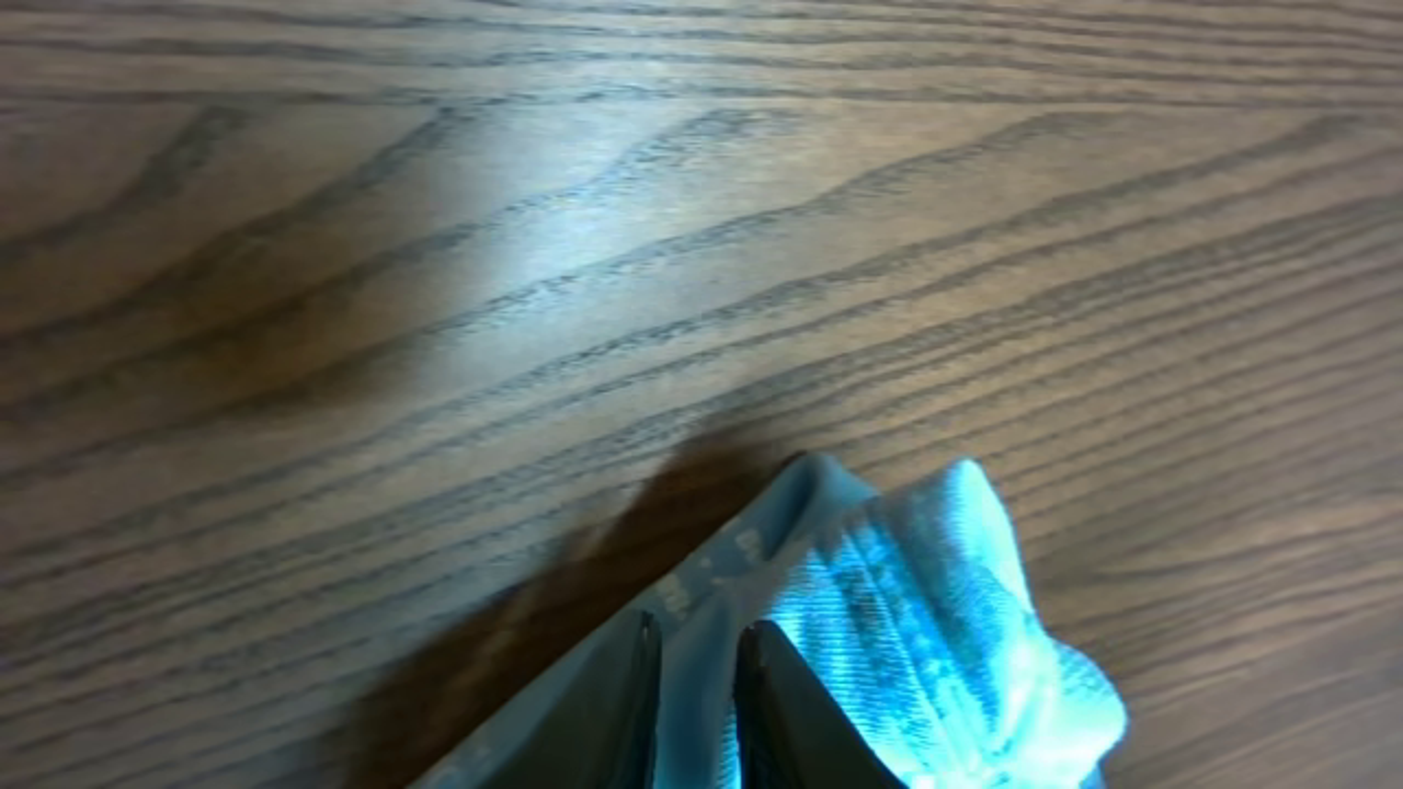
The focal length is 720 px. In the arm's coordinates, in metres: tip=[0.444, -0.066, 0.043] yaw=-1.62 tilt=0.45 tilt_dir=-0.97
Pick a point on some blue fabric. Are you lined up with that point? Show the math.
Blue fabric: pixel (884, 573)
Going straight down, the gripper lands at: (607, 519)
Offset right in the picture ≈ 0.027 m
Offset up in the picture ≈ 0.007 m (measured parallel to the ground, though from here the point appears below the landing spot)
Picture right, in the arm's axes = (cos(yaw), sin(yaw)) = (cos(-1.62), sin(-1.62)) = (-0.049, -0.999)
Picture up, in the arm's axes = (-sin(yaw), cos(yaw)) = (0.999, -0.049)
Move = offset right × picture right + offset up × picture up = 0.027 × (-0.049, -0.999) + 0.007 × (0.999, -0.049) = (0.006, -0.027) m
Target = tip + move = (0.444, -0.066) + (0.006, -0.027) = (0.450, -0.093) m
Distance to move = √(0.006² + (-0.027)²) = 0.028 m
Lined up (within 0.02 m)? 0.028 ≥ 0.02, so no
